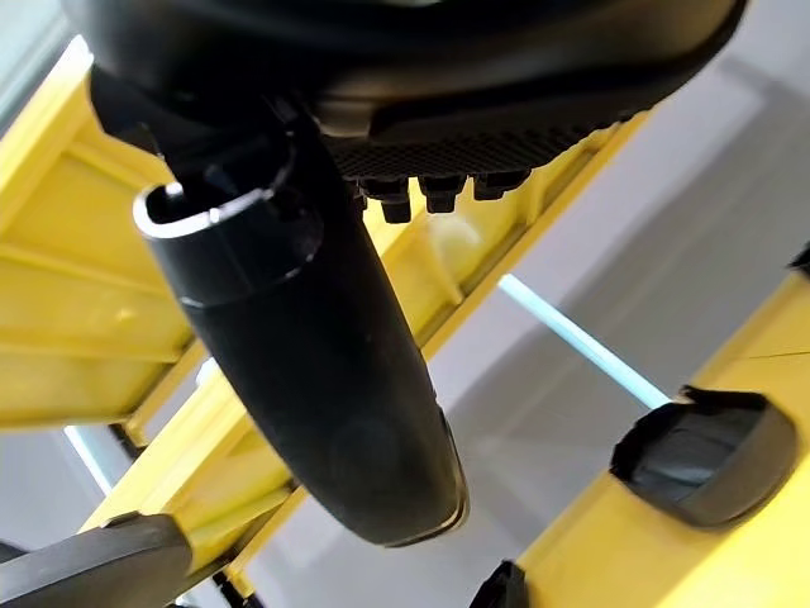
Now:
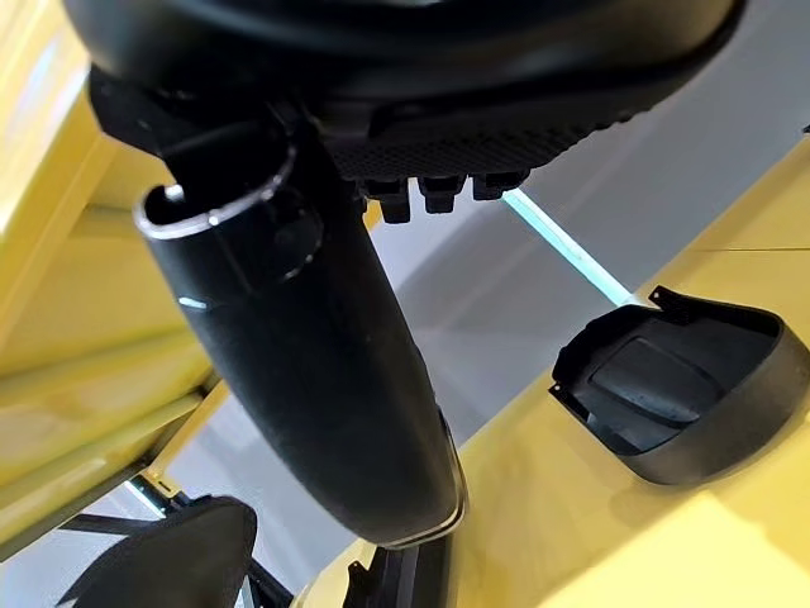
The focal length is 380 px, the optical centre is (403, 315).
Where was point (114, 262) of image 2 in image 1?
hidden
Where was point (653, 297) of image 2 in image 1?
[685, 393]
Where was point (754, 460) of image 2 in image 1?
[768, 500]
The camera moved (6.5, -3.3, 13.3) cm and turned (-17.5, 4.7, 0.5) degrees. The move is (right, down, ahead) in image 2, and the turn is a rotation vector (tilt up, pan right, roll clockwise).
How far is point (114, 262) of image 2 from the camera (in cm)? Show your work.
In image 1: hidden, so can't triangulate
Depth by eye ≈ 23.3 cm
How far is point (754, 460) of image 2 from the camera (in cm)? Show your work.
In image 1: (768, 500)
Lens distortion: small
Corrected for the turn = (768, 500) rotated by (17.5, -4.7, -0.5) degrees = (686, 362)
Shift in y = 362 − 460 = -98 px
Pixels from centre = 362 − 315 = 47 px
Depth = (focal length × move down − pixels from centre × move ahead) / shift = (380 × (-3.3) − 47 × 13.3) / (-98) = (-1254 − 625.1) / (-98) = -1879.1 / (-98) = 19.2 cm
